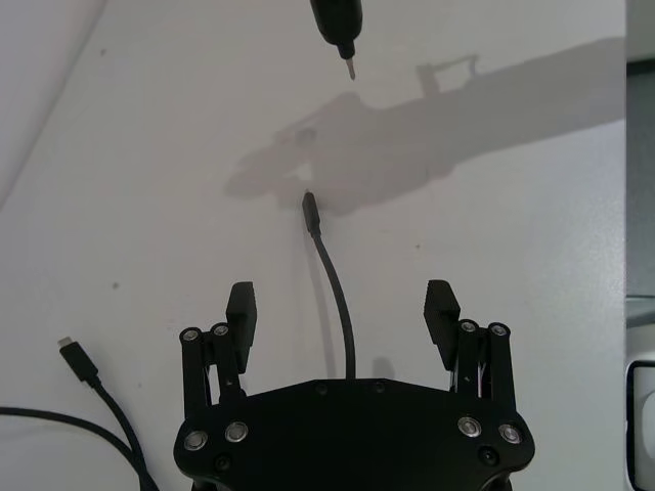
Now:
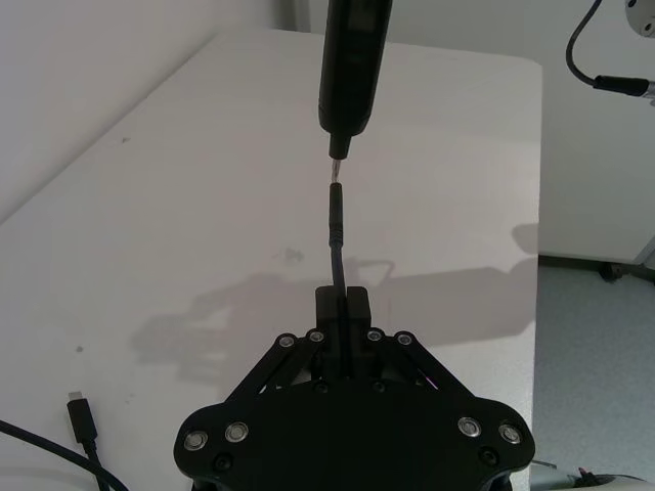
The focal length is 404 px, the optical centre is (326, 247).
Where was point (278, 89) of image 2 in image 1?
out of view
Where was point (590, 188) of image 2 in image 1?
out of view
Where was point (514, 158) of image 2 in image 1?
out of view
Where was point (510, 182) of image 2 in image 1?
out of view
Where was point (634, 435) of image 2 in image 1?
out of view
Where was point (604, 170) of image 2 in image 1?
out of view
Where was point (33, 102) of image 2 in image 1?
out of view
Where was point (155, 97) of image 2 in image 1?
out of view
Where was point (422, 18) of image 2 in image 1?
out of view
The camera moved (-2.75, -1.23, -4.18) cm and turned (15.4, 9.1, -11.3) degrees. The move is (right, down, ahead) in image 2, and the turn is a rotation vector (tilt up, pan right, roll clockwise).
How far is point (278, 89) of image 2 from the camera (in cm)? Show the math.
Match in image 1: out of view, so can't triangulate
Depth by eye ≈ 60.1 cm
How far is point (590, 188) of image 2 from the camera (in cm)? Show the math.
Match in image 1: out of view, so can't triangulate
Depth by eye ≈ 105.8 cm
